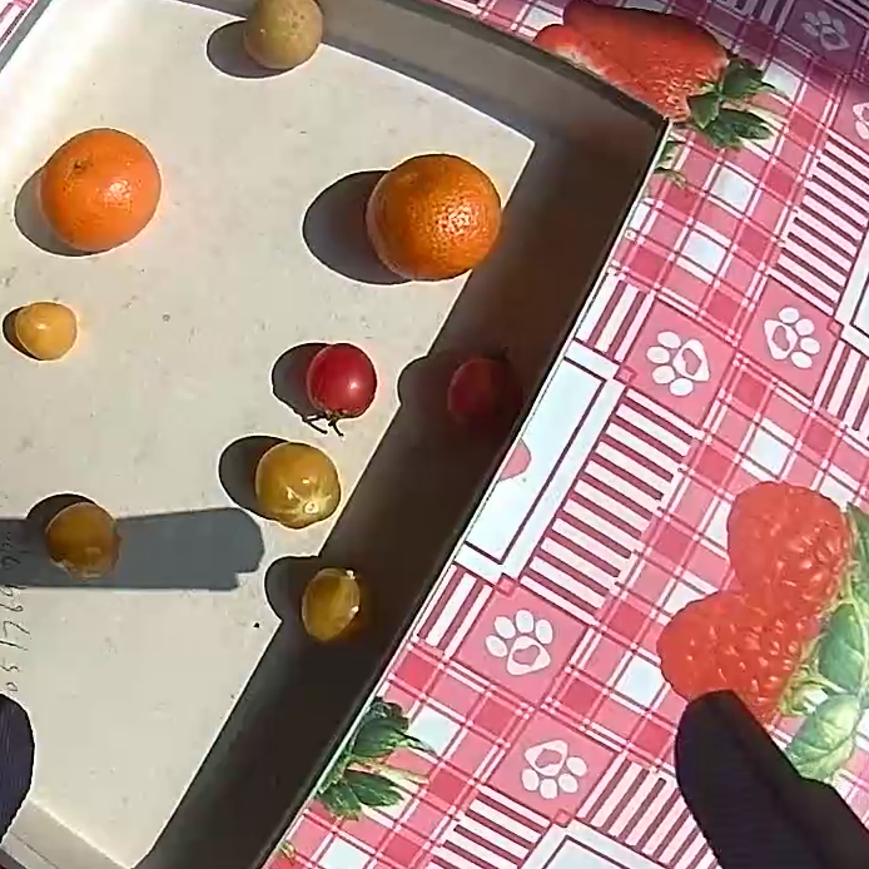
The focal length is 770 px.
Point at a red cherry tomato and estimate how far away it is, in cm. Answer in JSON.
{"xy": [339, 375], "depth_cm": 21.3}
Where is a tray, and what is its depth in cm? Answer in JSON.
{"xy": [185, 713], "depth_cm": 23.2}
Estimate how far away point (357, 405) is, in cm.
21.5
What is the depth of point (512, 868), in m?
0.217
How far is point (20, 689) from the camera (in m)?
0.241
